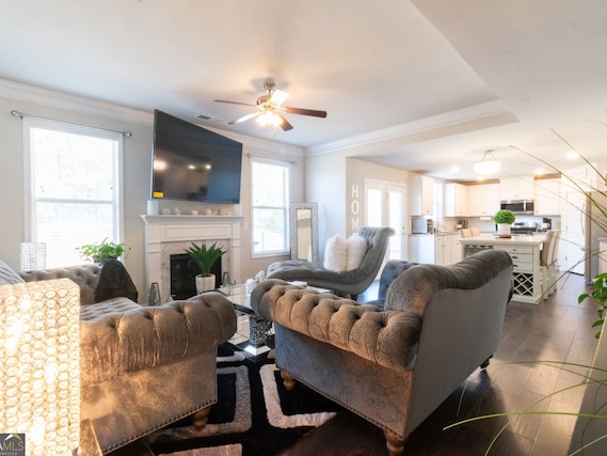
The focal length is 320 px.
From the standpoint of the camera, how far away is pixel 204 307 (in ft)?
5.35

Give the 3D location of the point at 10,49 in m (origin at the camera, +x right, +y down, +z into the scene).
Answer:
(-2.45, -1.49, 2.63)

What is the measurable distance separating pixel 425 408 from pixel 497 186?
8.25 m

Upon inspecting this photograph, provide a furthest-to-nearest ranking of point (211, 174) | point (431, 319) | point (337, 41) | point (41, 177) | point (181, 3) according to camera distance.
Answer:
point (211, 174), point (41, 177), point (337, 41), point (181, 3), point (431, 319)

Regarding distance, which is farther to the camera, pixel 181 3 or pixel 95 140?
pixel 95 140

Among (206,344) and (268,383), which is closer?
(206,344)

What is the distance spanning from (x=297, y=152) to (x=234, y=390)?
14.9 ft

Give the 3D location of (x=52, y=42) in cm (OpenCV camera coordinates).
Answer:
(-200, -148, 251)

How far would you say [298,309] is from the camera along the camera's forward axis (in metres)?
1.72

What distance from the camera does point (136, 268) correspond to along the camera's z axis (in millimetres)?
4049

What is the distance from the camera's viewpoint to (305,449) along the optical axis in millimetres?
1669

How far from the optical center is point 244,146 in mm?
5170

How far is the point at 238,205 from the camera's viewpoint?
16.4 ft

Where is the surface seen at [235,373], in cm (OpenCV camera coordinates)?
(-52, 110, 241)

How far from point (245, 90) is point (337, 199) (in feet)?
8.87

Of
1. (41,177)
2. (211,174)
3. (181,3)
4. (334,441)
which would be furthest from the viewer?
(211,174)

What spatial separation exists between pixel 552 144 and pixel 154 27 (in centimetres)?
536

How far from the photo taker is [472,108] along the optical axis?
391cm

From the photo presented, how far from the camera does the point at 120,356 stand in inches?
53.2

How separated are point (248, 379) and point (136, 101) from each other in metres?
3.33

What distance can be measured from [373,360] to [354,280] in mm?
2803

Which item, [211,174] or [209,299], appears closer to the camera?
[209,299]

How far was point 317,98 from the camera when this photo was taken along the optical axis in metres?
3.64
